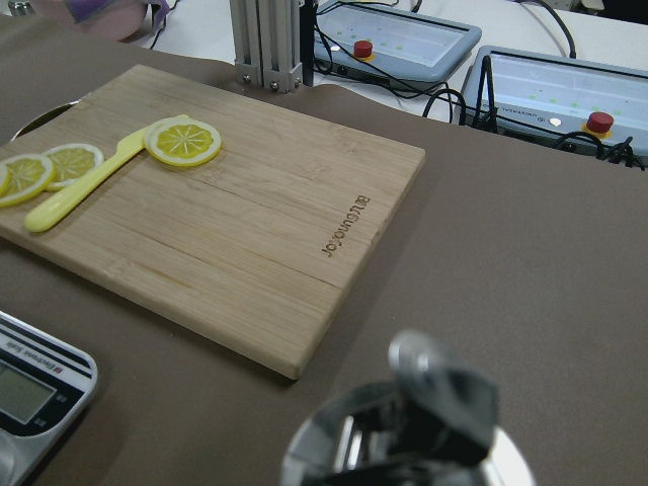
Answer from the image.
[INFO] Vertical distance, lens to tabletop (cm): 25.9
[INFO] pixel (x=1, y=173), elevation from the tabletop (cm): 2.5
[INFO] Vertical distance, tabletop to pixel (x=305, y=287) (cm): 1.6
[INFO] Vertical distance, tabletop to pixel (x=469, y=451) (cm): 8.6
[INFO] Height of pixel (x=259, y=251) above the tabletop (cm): 1.5
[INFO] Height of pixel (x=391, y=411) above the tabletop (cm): 8.2
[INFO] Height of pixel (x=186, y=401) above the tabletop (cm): 0.0
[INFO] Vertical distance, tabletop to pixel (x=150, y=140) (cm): 2.6
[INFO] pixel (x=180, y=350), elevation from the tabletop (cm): 0.0
